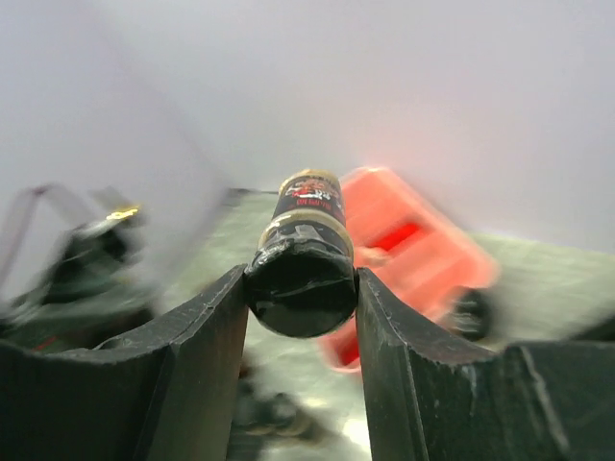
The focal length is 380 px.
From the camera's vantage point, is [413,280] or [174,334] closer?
[174,334]

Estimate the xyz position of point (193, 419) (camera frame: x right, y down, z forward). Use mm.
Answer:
(-27, 42, 83)

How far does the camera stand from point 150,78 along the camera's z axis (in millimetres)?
762

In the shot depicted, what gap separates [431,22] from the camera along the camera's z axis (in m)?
0.406

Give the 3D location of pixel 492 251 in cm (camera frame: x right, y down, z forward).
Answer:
(26.7, 3.4, 56.5)

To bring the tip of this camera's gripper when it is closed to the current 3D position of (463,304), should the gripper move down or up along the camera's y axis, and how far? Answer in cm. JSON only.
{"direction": "down", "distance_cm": 6.3}

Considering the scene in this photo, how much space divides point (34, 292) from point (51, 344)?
41 millimetres

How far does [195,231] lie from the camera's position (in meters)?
0.920

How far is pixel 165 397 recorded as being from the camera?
0.069 m

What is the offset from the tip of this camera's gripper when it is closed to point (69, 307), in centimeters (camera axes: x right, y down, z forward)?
(-17.1, 3.9, 11.9)

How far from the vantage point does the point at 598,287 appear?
47.5 centimetres

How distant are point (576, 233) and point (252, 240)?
22.23 inches

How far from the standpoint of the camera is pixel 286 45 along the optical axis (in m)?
0.537

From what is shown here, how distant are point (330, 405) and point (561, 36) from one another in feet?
1.642

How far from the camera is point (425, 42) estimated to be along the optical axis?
428mm

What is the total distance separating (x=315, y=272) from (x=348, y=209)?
1.889ft

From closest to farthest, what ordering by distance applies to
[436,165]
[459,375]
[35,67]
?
1. [459,375]
2. [436,165]
3. [35,67]

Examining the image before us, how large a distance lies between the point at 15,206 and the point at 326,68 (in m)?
0.558

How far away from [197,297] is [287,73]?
1.767 ft

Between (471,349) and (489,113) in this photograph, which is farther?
(489,113)

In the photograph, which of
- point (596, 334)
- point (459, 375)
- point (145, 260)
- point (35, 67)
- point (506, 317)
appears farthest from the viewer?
point (145, 260)

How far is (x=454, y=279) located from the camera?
55.0 centimetres

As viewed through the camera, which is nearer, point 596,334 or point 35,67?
point 596,334

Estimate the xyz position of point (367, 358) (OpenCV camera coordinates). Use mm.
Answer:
(15, 38, 111)

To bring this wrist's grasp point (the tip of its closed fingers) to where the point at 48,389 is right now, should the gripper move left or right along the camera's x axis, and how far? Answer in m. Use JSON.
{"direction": "left", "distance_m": 0.026}

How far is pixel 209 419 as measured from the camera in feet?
0.310

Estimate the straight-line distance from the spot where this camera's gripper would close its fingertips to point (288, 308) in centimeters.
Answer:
2.2
